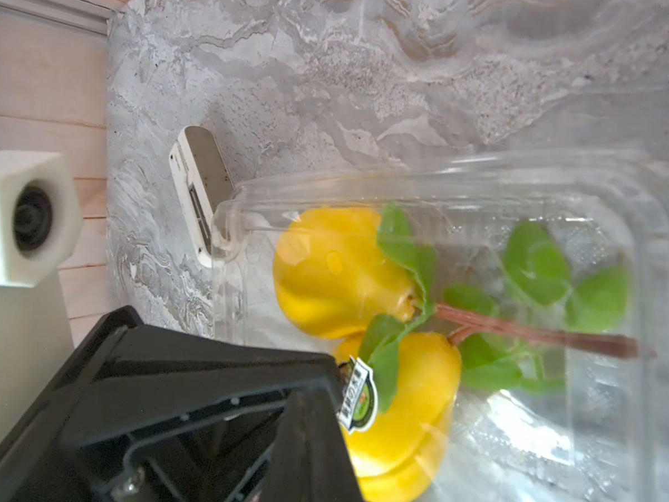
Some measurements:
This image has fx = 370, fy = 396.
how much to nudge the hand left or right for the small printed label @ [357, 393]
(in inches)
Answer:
right: 0.5 inches
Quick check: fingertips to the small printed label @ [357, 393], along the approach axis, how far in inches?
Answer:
0.6 inches
